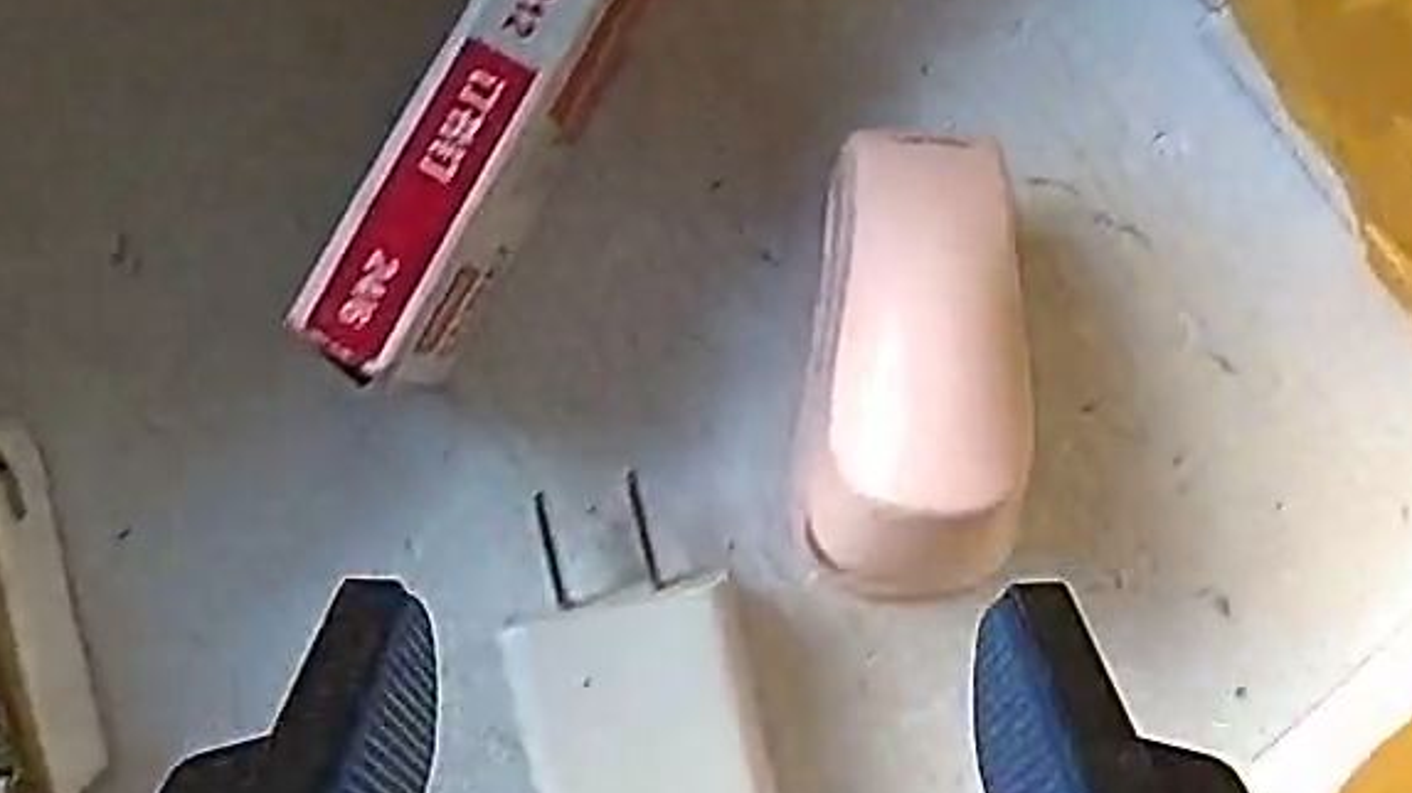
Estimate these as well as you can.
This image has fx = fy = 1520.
teleop here, will the pink stapler fit between the pads at 1 centimetre open? Return JSON.

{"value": false}

The pink stapler — how long is it (cm)? Return JSON.

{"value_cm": 5.9}

Can you estimate how far the box at (459, 176) is from the pink stapler at (912, 432) (cm)? Return JSON.

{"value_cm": 6.2}

Camera-to-box at (459, 176) range (cm)? Return JSON.

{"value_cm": 18.3}

